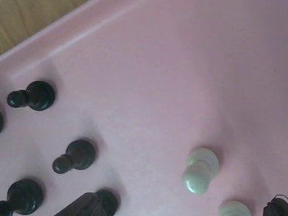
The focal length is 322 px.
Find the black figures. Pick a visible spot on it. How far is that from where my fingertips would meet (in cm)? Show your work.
Where the fingertips would meet: at (185, 213), depth ≈ 9.5 cm
Black figures: at (76, 155), depth ≈ 15.9 cm
Forward = object depth − fingertip depth = 15.9 − 9.5 = 6.4 cm
Right of the fingertips ≈ -5.4 cm
Down from the fingertips ≈ -0.6 cm
Total distance = √(forward² + right² + down²) = √(6.4² + (-5.4)² + (-0.6)²) = 8.4 cm
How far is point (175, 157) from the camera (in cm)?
15.8
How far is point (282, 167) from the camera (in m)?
0.148
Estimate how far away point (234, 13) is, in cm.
14.5
